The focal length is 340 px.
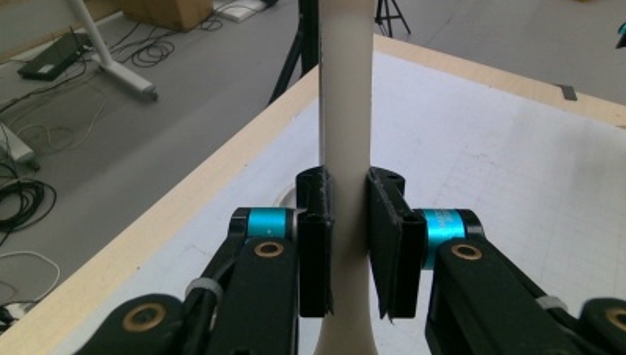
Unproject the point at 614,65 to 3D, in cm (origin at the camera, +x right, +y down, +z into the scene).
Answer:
(159.9, -59.6, 179.6)

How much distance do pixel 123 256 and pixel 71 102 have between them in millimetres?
1637

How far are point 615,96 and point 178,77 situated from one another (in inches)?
85.51

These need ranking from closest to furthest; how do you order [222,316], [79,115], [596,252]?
[222,316], [596,252], [79,115]

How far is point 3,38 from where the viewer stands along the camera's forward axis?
143.3cm

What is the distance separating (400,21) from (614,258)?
2.045 metres

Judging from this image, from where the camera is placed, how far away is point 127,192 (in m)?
1.312

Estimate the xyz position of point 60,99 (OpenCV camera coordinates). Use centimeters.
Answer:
(-125.7, -38.7, 168.9)

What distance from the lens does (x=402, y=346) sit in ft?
1.137

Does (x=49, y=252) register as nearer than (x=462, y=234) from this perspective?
No

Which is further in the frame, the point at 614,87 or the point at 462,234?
the point at 614,87

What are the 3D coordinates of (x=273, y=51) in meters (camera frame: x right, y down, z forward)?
(-0.221, -0.713, 1.928)

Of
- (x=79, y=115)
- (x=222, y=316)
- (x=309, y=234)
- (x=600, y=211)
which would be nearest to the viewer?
(x=222, y=316)

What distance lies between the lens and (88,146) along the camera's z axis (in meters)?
1.472

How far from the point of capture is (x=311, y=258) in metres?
0.078

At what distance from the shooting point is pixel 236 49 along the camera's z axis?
6.411ft

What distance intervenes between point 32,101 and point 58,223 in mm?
861

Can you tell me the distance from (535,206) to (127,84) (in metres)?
1.799

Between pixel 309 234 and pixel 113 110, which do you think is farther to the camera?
pixel 113 110

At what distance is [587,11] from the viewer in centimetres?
218.6

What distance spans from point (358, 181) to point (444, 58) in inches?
28.21

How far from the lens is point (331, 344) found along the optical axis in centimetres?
11.4

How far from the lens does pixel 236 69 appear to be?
1815 millimetres
